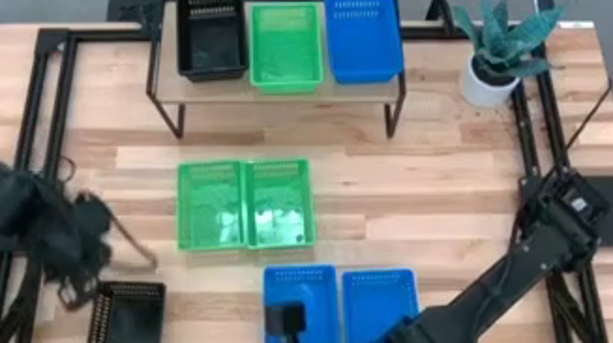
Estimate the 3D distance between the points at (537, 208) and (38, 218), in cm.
56.8
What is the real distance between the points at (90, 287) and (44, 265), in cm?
7.3
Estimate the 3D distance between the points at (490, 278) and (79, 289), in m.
0.512
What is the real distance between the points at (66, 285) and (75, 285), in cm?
1.2
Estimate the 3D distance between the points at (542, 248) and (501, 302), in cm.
7.5
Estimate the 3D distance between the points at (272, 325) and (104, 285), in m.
0.275
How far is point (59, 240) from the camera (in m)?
0.690
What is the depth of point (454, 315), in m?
0.565
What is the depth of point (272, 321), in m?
0.636
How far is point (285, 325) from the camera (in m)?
0.635
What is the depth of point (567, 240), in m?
0.611
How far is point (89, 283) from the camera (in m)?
0.784
